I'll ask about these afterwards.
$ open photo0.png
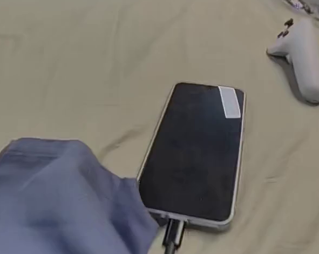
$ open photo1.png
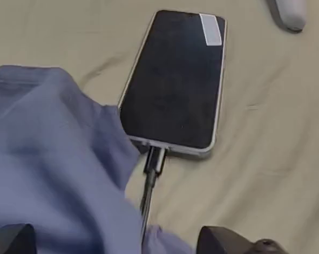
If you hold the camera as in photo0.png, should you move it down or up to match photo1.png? down
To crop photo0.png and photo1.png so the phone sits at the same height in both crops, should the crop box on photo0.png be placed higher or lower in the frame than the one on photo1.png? lower
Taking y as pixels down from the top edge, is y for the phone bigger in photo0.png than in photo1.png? yes
